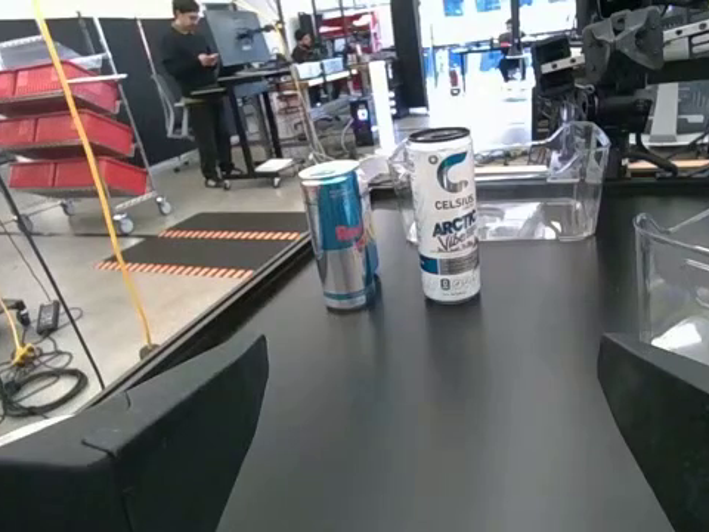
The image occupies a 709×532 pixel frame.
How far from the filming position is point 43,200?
4544 mm

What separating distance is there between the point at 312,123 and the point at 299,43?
68.0 cm

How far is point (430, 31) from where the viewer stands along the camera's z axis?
3966 mm

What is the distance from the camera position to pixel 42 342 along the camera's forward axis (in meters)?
2.391

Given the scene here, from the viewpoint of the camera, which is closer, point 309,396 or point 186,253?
point 309,396

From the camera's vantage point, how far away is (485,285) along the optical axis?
473 mm

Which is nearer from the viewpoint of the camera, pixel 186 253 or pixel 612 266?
pixel 612 266

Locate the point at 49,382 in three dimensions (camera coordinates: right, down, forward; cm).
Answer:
(-122.7, 47.0, 203.6)

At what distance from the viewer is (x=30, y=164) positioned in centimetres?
374.4

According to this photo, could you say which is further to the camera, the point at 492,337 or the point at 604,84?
the point at 604,84

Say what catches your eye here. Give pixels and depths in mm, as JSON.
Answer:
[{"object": "blue can", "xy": [340, 235], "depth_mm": 448}]

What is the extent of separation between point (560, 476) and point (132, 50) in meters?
4.884

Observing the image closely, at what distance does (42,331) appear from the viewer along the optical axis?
2451 mm

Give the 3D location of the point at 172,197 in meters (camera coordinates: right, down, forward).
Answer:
(-1.669, -0.633, 4.585)

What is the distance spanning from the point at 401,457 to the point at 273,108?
483.0 centimetres

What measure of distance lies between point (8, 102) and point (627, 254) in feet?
13.440

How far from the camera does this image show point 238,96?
401.5 centimetres

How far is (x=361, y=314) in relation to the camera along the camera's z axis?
0.470 metres
